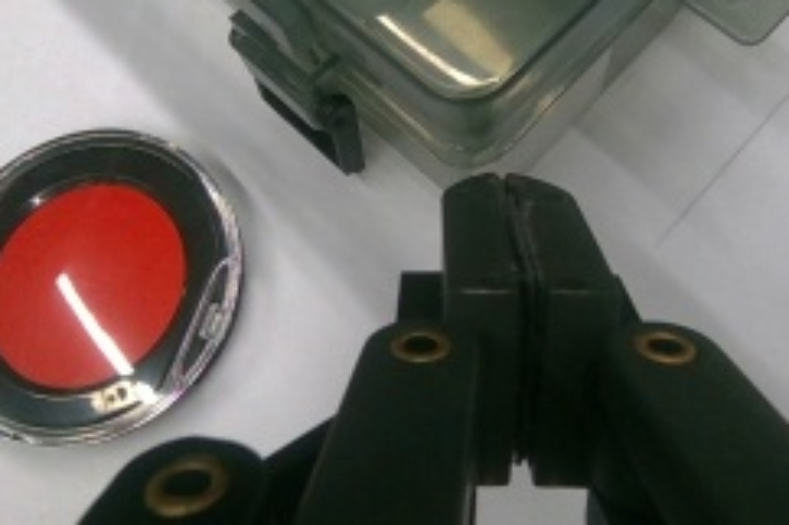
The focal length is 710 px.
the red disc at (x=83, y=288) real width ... 40 mm
